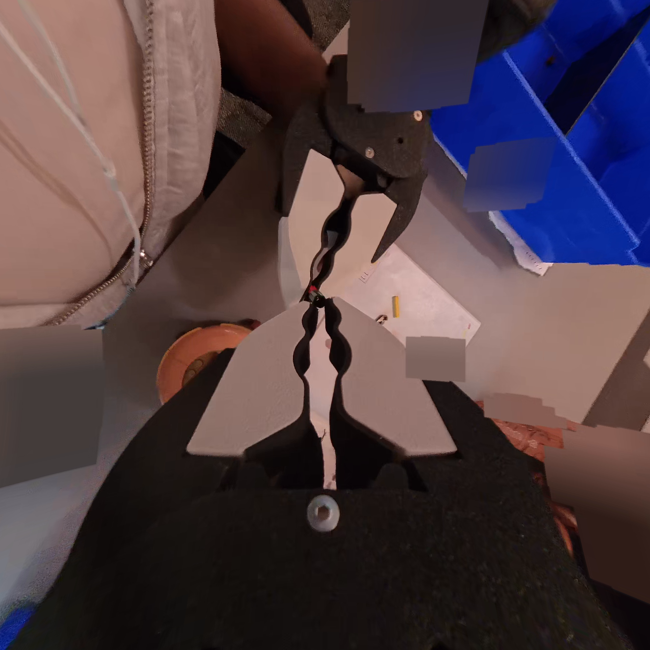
### Let me check the distance from the spot at pixel (323, 33) to the spot at pixel (91, 145). (Unit: inches)
47.0 inches.

### Which is closer to the camera if you compare the spot at pixel (323, 33) and the spot at pixel (236, 51)?
The spot at pixel (236, 51).

### How far from the camera would you say the spot at pixel (237, 145) is (inches)?
13.3 inches.

### Of the spot at pixel (351, 421) and the spot at pixel (597, 28), which lies nearer to the camera?
The spot at pixel (351, 421).

